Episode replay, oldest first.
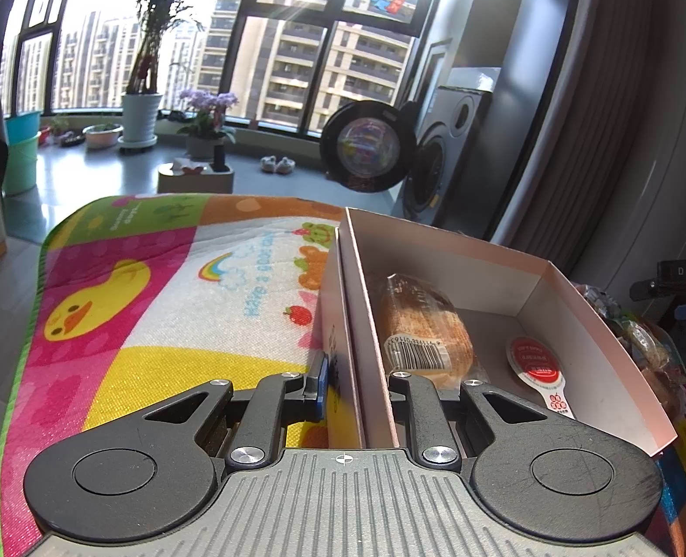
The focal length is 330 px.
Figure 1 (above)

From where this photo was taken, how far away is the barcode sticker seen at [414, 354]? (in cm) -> 16.4 centimeters
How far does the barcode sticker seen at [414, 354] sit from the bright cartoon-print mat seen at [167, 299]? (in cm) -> 17.4 centimeters
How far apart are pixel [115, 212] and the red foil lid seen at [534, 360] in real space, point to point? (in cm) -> 48.8 centimeters
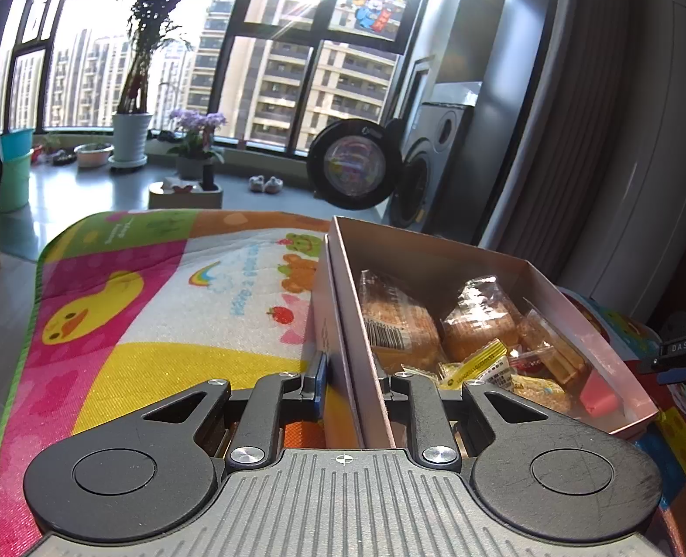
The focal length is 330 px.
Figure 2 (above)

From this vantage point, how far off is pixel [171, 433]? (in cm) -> 6.1 centimeters
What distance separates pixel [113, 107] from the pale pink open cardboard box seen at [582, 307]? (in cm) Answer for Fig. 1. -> 326.9 centimeters
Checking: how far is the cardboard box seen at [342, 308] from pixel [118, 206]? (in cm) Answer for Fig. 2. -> 180.7 centimeters
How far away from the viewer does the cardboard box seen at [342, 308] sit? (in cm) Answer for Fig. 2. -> 15.6 centimeters
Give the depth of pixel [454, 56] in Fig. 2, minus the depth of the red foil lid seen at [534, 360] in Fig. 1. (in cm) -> 107.6 centimeters
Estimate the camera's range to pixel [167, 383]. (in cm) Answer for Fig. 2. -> 15.1 centimeters
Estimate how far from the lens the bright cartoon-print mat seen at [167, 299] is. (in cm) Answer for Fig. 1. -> 21.4 centimeters
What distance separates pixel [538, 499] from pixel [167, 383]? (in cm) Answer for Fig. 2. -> 17.1 centimeters
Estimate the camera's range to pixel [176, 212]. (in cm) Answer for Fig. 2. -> 39.4 centimeters
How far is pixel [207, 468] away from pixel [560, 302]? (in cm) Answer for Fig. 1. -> 28.4 centimeters
